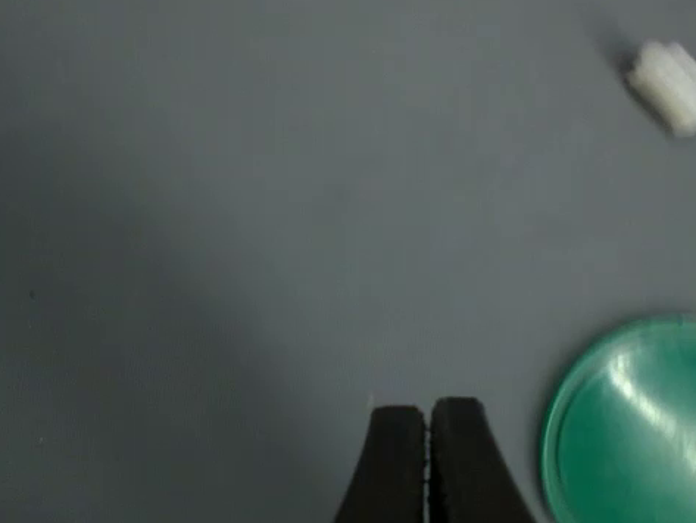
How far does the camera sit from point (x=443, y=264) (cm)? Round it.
29
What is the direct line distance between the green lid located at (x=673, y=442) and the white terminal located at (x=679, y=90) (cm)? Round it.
11
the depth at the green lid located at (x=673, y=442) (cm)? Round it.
29
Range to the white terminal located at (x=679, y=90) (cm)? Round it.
27
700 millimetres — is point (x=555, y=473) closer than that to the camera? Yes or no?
Yes
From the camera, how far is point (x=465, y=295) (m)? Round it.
0.29
